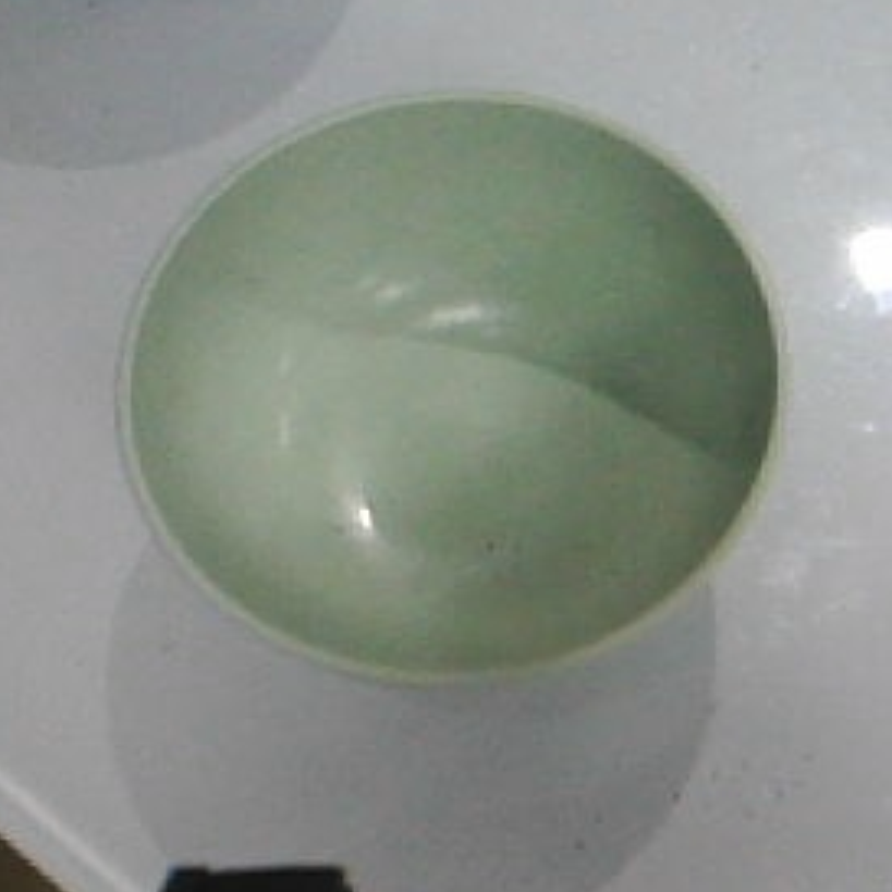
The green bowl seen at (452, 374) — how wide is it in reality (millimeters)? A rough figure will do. About 130 mm.
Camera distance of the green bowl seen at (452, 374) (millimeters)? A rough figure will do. About 372 mm.
